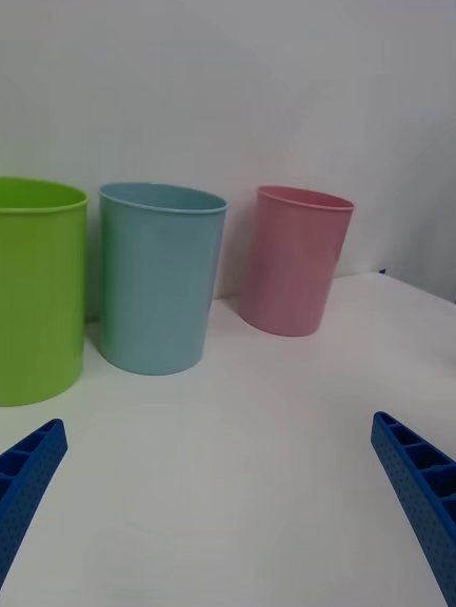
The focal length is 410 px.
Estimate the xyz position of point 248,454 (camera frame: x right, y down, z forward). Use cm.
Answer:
(2.0, 15.4, 41.7)

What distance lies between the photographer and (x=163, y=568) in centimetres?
29.9

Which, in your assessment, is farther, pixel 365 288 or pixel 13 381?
pixel 365 288

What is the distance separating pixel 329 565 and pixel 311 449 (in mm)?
125

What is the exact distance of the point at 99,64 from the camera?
0.481 m

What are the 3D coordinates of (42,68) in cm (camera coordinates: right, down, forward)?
(-20.3, -25.7, 45.2)

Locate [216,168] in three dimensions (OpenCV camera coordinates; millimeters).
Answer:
(-18, -207, 637)

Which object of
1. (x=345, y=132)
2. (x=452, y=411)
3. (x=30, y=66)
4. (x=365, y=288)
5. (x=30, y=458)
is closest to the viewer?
(x=30, y=458)

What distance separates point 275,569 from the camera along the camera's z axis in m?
0.310

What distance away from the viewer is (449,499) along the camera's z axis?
0.106m

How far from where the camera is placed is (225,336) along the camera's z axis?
646mm

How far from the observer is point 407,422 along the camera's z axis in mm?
500

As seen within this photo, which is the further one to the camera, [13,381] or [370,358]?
[370,358]

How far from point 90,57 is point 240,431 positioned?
1.495 ft

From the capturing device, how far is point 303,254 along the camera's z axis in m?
0.609

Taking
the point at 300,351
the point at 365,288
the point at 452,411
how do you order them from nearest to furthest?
the point at 452,411, the point at 300,351, the point at 365,288

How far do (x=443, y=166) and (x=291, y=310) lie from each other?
66.0 centimetres

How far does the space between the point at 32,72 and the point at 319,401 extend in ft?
1.649

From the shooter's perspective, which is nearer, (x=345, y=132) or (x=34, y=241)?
(x=34, y=241)

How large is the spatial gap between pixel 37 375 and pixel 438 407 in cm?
49.2

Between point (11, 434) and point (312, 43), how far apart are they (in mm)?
680

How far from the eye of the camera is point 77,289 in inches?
17.04

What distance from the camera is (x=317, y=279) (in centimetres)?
63.5
